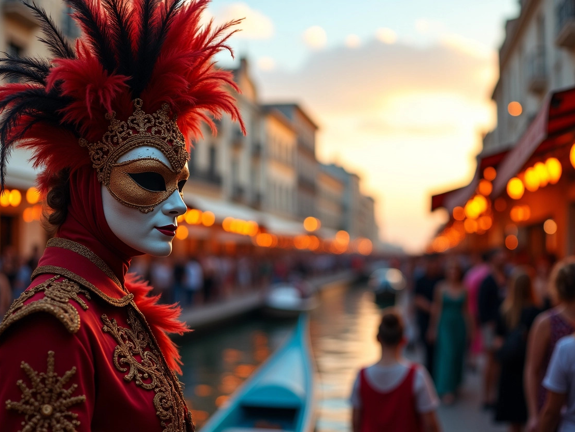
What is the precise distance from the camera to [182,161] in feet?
6.41

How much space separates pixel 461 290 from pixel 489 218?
16.4 m

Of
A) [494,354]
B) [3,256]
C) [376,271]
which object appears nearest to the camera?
[494,354]

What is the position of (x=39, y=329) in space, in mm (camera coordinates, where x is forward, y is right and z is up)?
(1512, -581, -265)

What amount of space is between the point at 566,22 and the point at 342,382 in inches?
338

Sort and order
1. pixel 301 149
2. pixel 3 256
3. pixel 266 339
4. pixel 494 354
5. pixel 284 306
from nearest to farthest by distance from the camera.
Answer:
pixel 494 354 < pixel 3 256 < pixel 266 339 < pixel 284 306 < pixel 301 149

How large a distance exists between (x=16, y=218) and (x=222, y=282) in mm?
8465

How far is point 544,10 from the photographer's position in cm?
1866

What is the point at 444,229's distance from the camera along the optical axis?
33490mm

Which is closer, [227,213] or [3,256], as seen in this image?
[3,256]

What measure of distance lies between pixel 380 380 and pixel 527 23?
2068 centimetres

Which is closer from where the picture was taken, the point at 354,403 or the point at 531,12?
the point at 354,403

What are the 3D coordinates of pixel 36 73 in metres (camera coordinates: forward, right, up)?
(1.95, -0.76, 0.43)

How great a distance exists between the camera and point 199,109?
2.15m

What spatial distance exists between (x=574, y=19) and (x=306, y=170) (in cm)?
5574

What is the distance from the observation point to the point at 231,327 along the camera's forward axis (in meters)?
19.6

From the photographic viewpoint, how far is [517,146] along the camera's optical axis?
6923mm

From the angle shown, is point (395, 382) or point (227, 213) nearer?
point (395, 382)

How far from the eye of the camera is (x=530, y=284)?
18.3 ft

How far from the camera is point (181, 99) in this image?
202 centimetres

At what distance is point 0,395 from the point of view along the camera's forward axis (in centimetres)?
148

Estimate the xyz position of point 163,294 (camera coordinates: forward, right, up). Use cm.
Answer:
(1874, -359, -228)

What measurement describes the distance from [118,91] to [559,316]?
9.77 feet
